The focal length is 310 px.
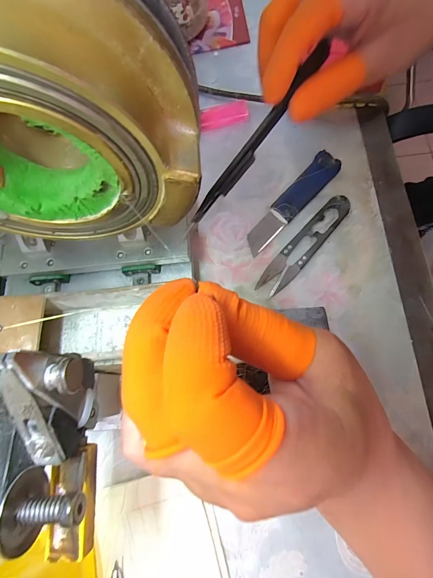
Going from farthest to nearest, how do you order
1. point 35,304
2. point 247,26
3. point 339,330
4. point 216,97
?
1. point 247,26
2. point 216,97
3. point 339,330
4. point 35,304

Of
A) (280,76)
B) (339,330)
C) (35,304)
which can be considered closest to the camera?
(280,76)

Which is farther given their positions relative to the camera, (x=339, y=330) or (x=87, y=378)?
(x=339, y=330)

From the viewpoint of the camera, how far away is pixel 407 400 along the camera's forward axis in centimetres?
20.9

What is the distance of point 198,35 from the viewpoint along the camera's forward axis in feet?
1.064

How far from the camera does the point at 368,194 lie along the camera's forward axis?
0.258m

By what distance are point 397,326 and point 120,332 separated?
201mm

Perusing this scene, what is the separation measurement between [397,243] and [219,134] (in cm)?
18.7

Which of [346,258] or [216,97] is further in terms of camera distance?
[216,97]

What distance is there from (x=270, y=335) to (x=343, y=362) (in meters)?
0.028

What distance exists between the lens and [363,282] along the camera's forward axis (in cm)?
23.9

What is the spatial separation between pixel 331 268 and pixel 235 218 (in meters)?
0.089

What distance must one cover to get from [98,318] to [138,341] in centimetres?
15.7

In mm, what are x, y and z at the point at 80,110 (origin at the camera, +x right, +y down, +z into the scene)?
(-39, -51, 88)

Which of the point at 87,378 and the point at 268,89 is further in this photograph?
the point at 268,89

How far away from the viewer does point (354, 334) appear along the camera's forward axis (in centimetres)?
22.4

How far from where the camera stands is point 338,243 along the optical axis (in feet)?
0.817

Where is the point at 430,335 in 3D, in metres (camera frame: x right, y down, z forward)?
(0.155, 0.034, 0.221)

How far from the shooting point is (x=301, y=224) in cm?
25.6

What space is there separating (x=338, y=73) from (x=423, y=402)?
0.700 ft

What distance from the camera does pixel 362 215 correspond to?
0.829ft

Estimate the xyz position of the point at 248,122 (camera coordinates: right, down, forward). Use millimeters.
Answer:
(31, -158, 292)

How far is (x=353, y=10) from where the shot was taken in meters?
0.149
